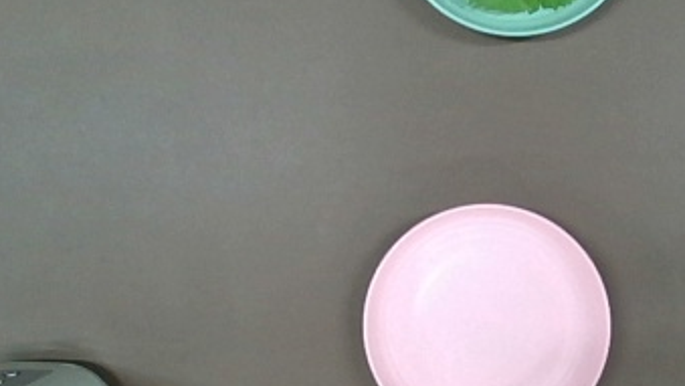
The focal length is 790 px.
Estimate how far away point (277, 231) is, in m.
0.64
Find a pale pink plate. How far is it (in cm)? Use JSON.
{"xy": [487, 318], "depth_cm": 64.9}
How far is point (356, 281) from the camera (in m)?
0.65
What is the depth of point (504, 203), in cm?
64.1
